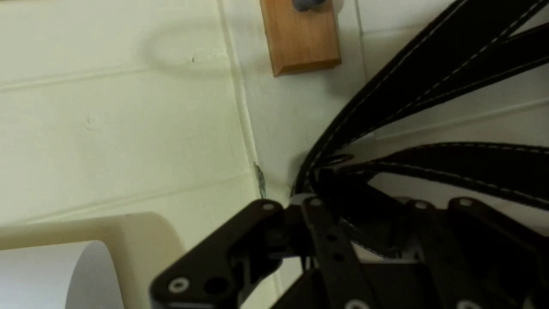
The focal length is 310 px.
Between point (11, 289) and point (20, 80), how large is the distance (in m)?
0.120

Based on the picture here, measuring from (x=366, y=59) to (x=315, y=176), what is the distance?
0.416 ft

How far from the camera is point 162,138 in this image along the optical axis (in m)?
0.211

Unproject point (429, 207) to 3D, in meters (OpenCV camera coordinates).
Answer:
(0.060, 0.020, 0.124)

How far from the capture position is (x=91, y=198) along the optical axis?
0.203 m

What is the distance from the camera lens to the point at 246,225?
110 mm

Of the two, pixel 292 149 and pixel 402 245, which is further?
pixel 292 149

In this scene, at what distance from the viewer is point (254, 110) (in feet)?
0.667

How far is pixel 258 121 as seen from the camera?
0.671 ft

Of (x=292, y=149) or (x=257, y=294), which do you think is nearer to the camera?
(x=292, y=149)

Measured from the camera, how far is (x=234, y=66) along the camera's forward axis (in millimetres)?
203

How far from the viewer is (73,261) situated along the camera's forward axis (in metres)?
0.157

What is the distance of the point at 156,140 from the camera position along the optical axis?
210 mm

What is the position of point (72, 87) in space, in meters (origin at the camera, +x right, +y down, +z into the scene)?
(-0.127, -0.043, 0.196)

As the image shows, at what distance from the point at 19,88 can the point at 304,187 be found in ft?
0.592

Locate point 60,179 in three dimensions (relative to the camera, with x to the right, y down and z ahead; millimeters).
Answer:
(-136, 15, 198)

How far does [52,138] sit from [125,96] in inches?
1.99

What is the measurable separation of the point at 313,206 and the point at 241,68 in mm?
113

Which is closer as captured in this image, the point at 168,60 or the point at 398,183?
the point at 168,60

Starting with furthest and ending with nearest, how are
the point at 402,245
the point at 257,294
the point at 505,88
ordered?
the point at 505,88 → the point at 257,294 → the point at 402,245

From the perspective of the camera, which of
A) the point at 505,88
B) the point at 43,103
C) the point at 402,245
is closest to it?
the point at 402,245

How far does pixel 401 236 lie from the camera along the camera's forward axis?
3.94 inches

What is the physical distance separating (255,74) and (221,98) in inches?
1.28
